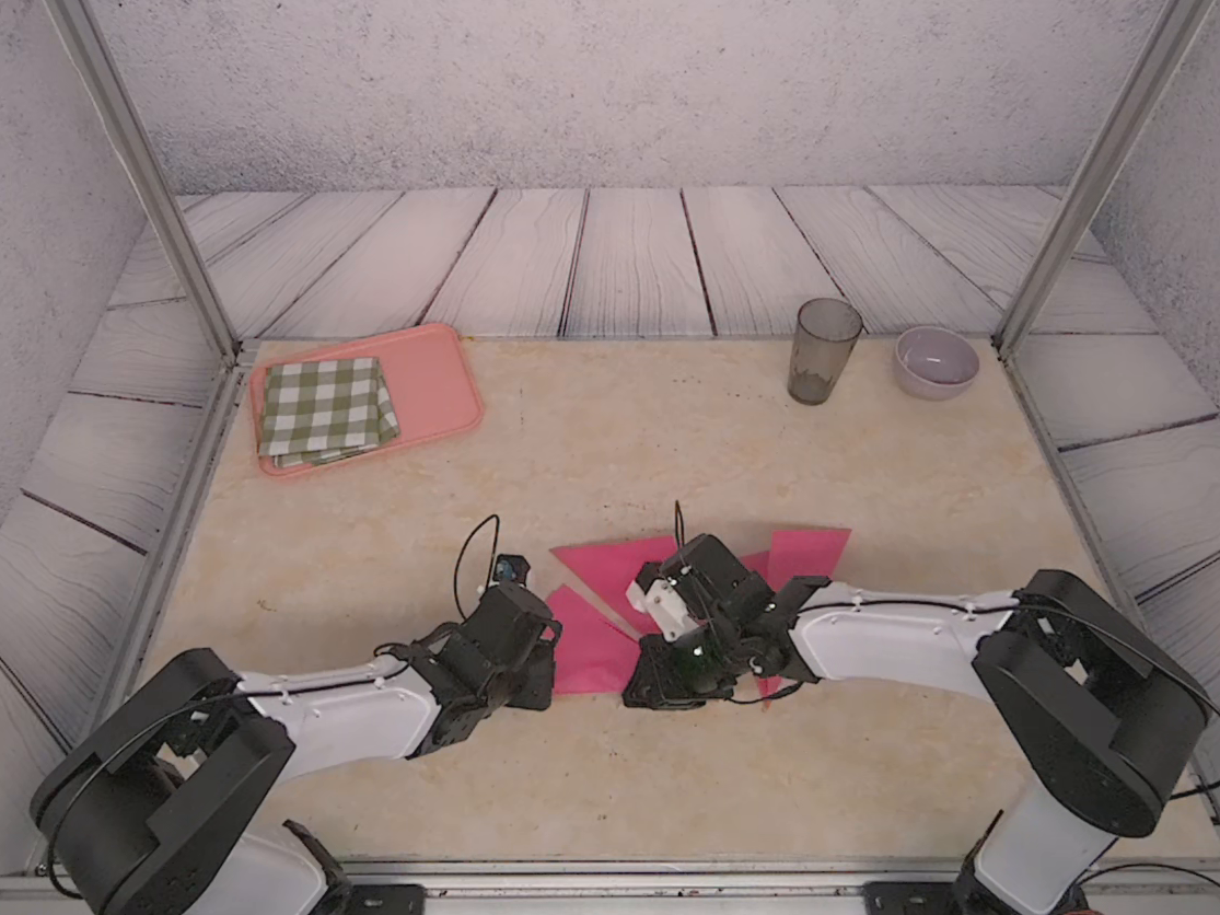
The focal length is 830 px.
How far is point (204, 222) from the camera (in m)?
1.118
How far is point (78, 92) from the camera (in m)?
0.931
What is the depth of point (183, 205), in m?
1.094
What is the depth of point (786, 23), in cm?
92.2
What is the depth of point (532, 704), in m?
0.812
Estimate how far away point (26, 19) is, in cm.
83.9
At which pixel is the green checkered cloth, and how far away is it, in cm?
(312, 414), 113.9 cm
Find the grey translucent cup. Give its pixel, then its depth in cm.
(825, 336), 107.0 cm
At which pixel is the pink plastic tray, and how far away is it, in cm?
(432, 371), 120.6 cm
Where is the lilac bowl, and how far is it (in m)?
(931, 361), 1.165 m
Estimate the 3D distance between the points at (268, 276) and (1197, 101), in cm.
116.3
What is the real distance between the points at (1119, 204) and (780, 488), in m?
0.547
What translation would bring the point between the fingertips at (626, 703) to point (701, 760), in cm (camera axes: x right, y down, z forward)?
7.7, 5.2, -1.9
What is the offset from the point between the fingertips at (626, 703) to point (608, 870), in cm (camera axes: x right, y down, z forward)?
-2.1, 13.9, -6.6
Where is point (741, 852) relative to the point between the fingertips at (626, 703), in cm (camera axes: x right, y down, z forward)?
10.6, 11.6, -7.4
